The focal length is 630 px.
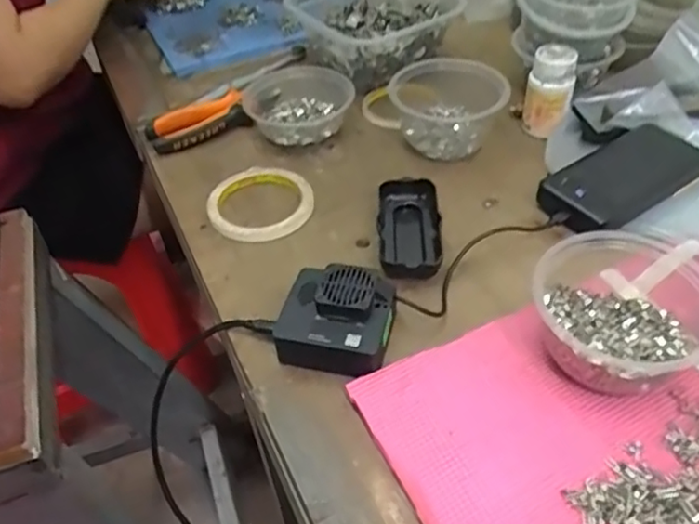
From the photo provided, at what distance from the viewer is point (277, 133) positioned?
0.64m

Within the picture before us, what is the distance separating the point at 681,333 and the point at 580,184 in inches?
6.85

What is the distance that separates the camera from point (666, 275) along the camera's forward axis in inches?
19.29

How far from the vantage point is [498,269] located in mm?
533

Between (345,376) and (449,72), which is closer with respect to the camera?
(345,376)

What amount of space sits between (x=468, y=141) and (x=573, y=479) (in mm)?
355

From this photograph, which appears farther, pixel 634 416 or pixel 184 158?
pixel 184 158

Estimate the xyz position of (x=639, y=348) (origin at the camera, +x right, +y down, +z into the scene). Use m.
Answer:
(0.192, 0.057, 0.416)

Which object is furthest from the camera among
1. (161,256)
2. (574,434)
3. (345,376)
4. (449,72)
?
(161,256)

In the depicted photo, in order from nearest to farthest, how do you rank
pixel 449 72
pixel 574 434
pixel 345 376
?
pixel 574 434 < pixel 345 376 < pixel 449 72

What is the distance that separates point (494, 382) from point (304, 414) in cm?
13.4

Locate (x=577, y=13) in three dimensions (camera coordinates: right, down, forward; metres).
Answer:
(0.224, -0.244, 0.618)

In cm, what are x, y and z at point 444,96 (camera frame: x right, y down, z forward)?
(9.9, -17.3, 65.5)

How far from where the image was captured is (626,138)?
23.81 inches

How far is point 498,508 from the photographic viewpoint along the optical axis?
375 mm

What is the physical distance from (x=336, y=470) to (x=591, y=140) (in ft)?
1.37

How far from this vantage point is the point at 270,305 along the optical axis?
53.0 centimetres

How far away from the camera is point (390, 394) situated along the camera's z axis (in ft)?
1.41

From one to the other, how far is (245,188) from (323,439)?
28.3 cm

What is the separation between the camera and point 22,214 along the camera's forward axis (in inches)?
26.09

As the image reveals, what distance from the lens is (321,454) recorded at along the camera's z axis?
1.364ft

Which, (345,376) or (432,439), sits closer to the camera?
(432,439)

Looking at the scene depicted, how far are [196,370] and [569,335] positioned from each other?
1057 mm
